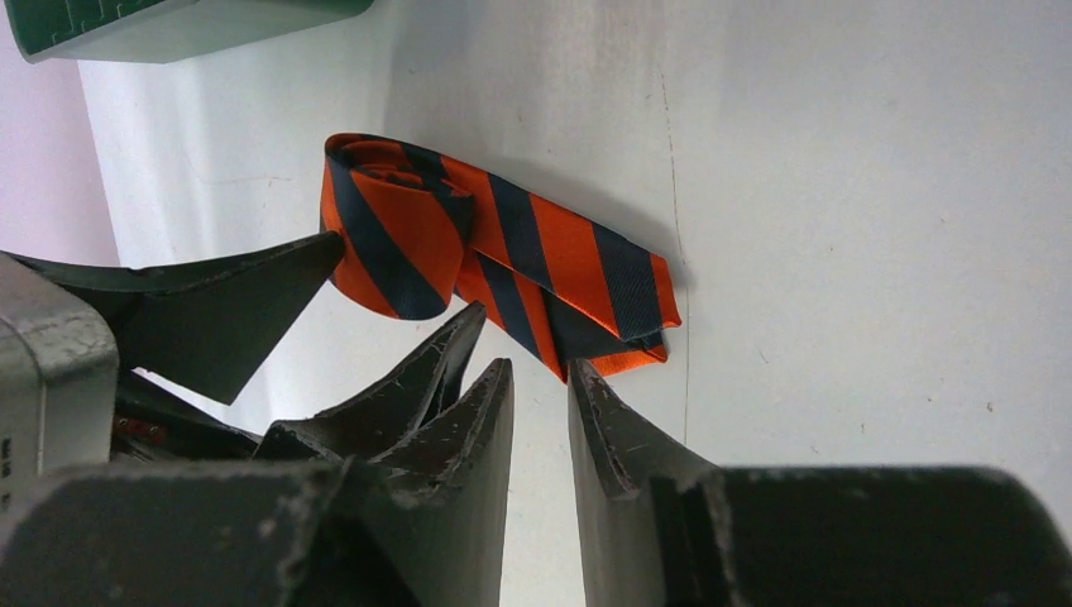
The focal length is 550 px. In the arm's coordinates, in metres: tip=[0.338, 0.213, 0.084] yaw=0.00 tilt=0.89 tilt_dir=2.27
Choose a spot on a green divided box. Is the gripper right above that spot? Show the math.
Green divided box: at (109, 30)
Spot straight below the gripper: (655, 316)
Error right in the picture ≈ -0.261 m
Error up in the picture ≈ 0.123 m
Picture right, in the arm's axes = (cos(yaw), sin(yaw)) = (cos(0.00), sin(0.00)) = (1.000, 0.000)
Picture up, in the arm's axes = (-sin(yaw), cos(yaw)) = (0.000, 1.000)
Move = error right × picture right + error up × picture up = -0.261 × (1.000, 0.000) + 0.123 × (0.000, 1.000) = (-0.261, 0.123) m
New position = tip + move = (0.338, 0.213) + (-0.261, 0.123) = (0.077, 0.336) m
Distance to move = √((-0.261)² + 0.123²) = 0.289 m
Lined up (within 0.02 m)? 0.289 ≥ 0.02, so no
